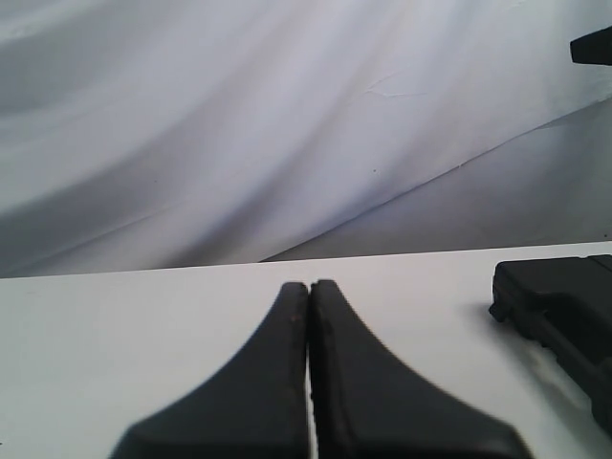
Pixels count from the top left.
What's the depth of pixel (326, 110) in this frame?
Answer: The range from the camera to pixel (326, 110) is 92.1 cm.
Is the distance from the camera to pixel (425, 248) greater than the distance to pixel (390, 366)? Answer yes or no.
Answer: yes
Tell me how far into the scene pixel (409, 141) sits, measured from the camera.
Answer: The camera is separated from pixel (409, 141) by 95.5 cm.
